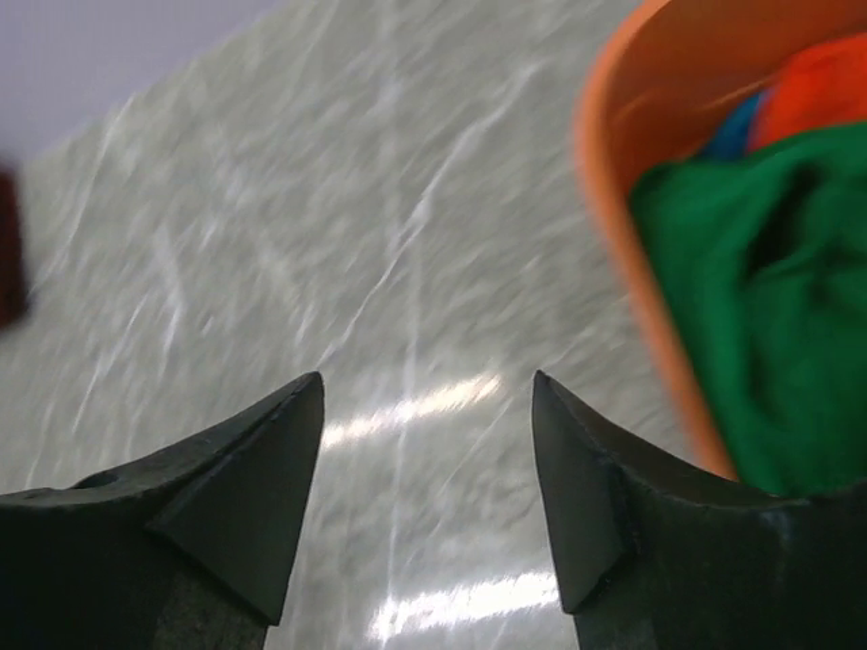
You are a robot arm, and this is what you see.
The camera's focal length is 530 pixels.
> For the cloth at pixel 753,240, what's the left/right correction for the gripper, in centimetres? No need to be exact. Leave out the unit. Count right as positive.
13
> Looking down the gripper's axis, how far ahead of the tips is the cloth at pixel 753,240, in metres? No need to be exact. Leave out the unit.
0.08
